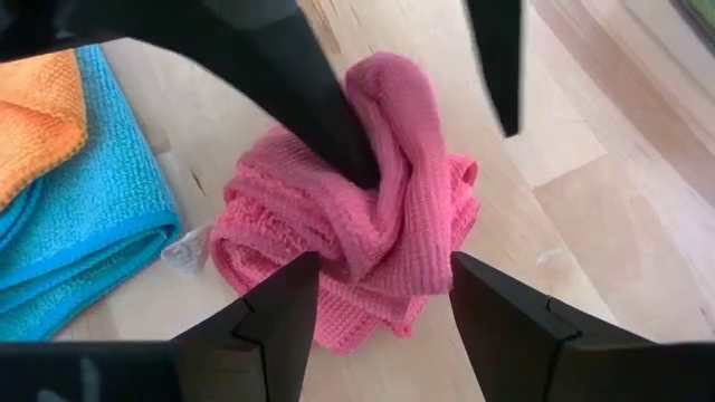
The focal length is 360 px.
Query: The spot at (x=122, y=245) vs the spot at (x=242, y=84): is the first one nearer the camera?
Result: No
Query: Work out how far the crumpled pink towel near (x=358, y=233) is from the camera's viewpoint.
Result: 93 millimetres
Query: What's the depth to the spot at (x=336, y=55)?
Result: 184 millimetres
